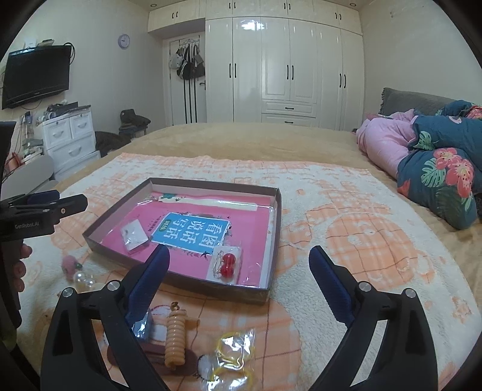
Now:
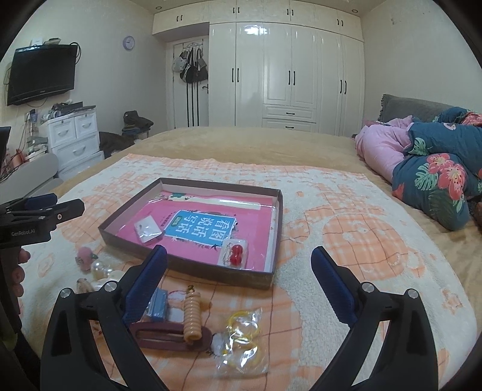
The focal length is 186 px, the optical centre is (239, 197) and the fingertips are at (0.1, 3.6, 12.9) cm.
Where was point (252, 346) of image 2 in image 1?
[243, 373]
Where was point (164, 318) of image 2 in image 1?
[146, 336]
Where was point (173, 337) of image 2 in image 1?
[157, 359]
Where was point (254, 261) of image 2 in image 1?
[248, 272]
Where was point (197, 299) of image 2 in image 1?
[182, 318]
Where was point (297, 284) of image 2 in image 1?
[297, 299]
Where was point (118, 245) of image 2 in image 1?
[103, 253]
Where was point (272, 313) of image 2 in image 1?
[267, 332]
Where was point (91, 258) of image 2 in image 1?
[75, 268]
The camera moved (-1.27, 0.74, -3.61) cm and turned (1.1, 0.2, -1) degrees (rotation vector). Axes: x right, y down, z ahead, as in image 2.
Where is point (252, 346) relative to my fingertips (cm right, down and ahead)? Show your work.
In image 1: (243, 373)
Lens distortion: too large to triangulate
Depth by eye ≈ 14.8 cm
Right of the camera ≈ 1.4 cm
Down from the camera ≈ 15.7 cm
From the fingertips = (right, down, depth) - fingertips = (1.4, 15.7, 14.8) - (0.1, 3.6, 12.9) = (1.3, 12.1, 1.9) cm
Between the fingers? no
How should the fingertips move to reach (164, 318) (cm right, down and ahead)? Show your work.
In image 1: (146, 336)
Lens distortion: too large to triangulate
Depth by eye ≈ 15.5 cm
Right of the camera ≈ -8.0 cm
Down from the camera ≈ 12.8 cm
From the fingertips = (right, down, depth) - fingertips = (-8.0, 12.8, 15.5) - (0.1, 3.6, 12.9) = (-8.1, 9.2, 2.6) cm
Between the fingers? no
